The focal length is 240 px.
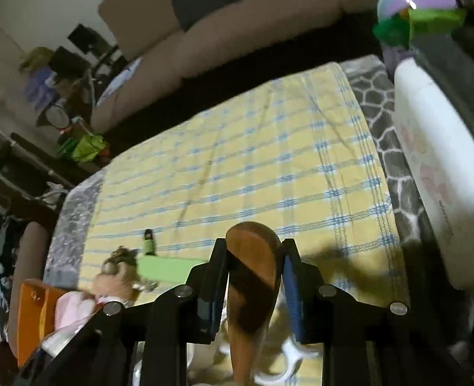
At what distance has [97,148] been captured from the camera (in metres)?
1.304

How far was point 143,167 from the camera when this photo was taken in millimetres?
423

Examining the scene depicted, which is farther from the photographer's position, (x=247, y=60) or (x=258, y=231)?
(x=247, y=60)

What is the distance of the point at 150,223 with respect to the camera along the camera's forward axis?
13.16 inches

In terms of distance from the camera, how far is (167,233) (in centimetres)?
30.4

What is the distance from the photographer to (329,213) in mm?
207

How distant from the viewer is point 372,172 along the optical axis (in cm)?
20.0

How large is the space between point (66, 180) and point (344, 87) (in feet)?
5.259

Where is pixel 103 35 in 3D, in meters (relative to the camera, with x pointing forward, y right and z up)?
(1.267, -1.009, 1.131)

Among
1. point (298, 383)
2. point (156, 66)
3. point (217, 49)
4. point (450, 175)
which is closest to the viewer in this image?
point (450, 175)

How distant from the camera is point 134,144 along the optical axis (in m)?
1.146

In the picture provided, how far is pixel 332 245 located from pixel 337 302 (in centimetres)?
12.8

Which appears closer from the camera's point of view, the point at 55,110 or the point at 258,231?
the point at 258,231

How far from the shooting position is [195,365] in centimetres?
16.6

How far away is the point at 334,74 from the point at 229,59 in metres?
0.554

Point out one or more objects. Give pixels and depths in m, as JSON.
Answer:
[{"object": "wooden paddle", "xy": [253, 284], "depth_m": 0.114}]

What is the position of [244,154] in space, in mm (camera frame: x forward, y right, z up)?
(300, 9, 49)

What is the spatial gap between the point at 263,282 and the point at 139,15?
1527 mm
